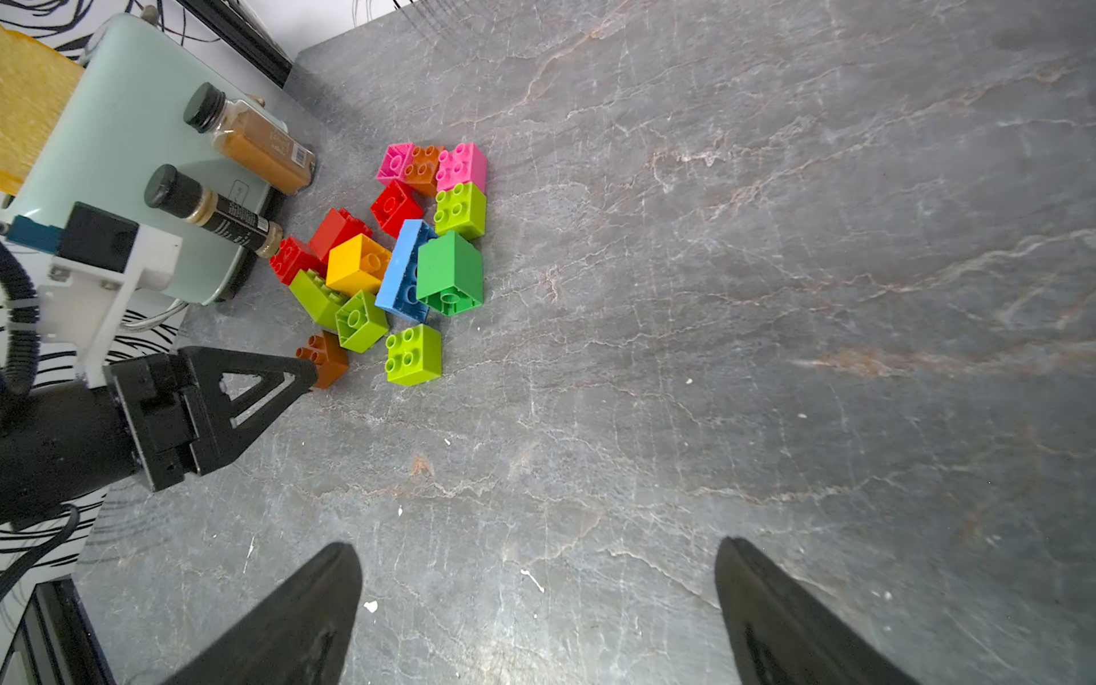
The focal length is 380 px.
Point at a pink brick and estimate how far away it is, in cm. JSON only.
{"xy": [462, 165], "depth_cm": 28.0}
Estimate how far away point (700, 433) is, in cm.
17.9
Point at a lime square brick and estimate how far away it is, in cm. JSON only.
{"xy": [412, 367], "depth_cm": 25.2}
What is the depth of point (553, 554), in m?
0.196
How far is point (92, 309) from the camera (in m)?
0.212
